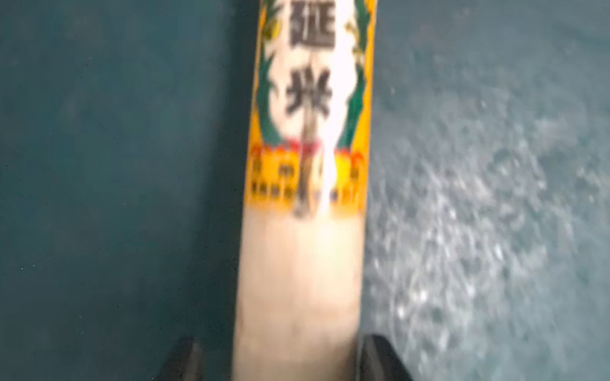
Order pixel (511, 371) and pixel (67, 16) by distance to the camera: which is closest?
pixel (67, 16)
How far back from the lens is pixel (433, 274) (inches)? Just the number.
4.4
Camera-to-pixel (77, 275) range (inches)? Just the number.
4.2
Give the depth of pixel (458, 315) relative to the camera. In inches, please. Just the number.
4.5
